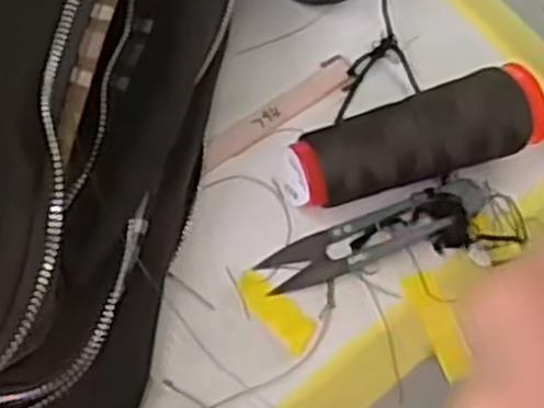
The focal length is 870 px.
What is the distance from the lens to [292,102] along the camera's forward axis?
0.421m

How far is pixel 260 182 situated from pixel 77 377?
0.125 metres

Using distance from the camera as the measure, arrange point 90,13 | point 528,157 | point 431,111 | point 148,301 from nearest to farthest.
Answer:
point 90,13
point 148,301
point 431,111
point 528,157

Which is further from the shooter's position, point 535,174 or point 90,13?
point 535,174

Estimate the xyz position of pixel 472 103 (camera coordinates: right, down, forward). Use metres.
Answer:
(0.087, -0.044, 0.389)

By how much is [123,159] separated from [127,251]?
36mm

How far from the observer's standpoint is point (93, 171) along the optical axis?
1.106ft

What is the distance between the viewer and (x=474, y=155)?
38.9 cm

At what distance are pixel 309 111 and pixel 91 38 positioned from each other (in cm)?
13.7

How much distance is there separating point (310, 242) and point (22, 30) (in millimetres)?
161

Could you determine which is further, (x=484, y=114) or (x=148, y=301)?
(x=484, y=114)

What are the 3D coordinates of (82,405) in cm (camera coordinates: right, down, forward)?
(-7.0, 7.4, 33.1)

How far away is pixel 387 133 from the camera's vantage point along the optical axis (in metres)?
0.375

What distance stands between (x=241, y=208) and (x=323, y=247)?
0.129ft

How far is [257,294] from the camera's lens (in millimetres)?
380

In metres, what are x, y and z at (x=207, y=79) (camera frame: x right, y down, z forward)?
(-0.028, -0.054, 0.379)

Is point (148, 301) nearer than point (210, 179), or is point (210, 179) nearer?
point (148, 301)

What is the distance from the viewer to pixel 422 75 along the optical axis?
17.04 inches

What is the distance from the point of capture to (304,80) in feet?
1.405

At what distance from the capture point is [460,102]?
388mm

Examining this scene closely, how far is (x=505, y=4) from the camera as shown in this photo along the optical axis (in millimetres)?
461

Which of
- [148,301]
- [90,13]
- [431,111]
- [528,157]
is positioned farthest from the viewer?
[528,157]

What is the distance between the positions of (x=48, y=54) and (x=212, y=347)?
0.140 metres
